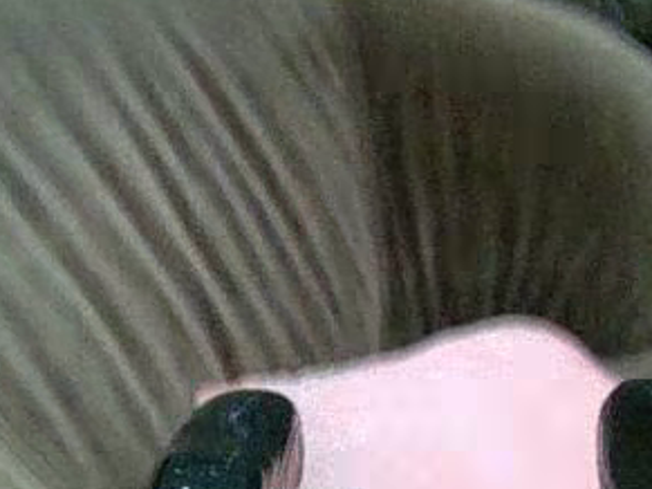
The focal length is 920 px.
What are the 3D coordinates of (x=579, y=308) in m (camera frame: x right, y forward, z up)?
(0.216, 0.777, -0.055)

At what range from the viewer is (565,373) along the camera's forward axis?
55.4 centimetres

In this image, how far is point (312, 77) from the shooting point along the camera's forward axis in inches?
27.44

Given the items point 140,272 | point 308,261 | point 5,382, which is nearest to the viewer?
point 5,382

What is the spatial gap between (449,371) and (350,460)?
0.092m

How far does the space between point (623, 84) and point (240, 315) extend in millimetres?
364

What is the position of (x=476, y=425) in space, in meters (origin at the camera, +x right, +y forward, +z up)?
(0.083, 0.504, -0.101)

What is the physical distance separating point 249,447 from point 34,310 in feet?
1.410

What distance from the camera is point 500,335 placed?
0.572 metres

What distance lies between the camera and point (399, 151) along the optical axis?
2.379ft

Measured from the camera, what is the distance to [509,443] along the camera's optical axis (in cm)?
49.5

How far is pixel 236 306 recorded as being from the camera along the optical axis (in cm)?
61.5

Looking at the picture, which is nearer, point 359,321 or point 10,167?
point 10,167

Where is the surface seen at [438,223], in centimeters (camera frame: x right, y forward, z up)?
(8.9, 73.9, 1.6)

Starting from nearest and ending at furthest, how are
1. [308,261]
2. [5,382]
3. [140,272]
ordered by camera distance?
1. [5,382]
2. [140,272]
3. [308,261]

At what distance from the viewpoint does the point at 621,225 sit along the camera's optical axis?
0.749 metres

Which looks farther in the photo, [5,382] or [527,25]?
[527,25]

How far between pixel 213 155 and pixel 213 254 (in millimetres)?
68

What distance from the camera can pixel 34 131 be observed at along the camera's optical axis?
0.533 metres

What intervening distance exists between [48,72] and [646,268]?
1.611 feet

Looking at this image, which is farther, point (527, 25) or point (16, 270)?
point (527, 25)

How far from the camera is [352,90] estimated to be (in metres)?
0.712

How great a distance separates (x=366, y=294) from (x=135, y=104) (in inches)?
9.11
